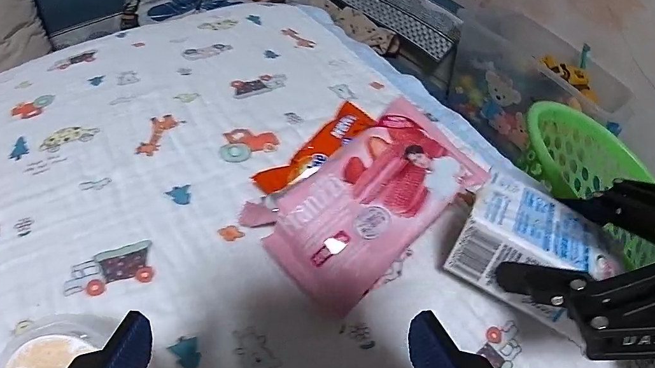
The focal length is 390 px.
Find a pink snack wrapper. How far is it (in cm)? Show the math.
Location: (346, 220)
Edges: (328, 159), (409, 244)
Span in pixels = √((409 - 328)² + (244 - 159)²) = 117 px
Actual span ≈ 6.3 cm
Distance = focal length · actual span / span in pixels = 390 · 6.3 / 117 = 21.0 cm
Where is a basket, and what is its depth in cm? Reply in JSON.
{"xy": [572, 155], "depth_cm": 40.2}
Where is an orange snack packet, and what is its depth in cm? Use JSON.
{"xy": [349, 120], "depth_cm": 26.0}
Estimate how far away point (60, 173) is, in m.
0.255
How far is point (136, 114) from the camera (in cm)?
30.3
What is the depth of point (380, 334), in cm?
19.5
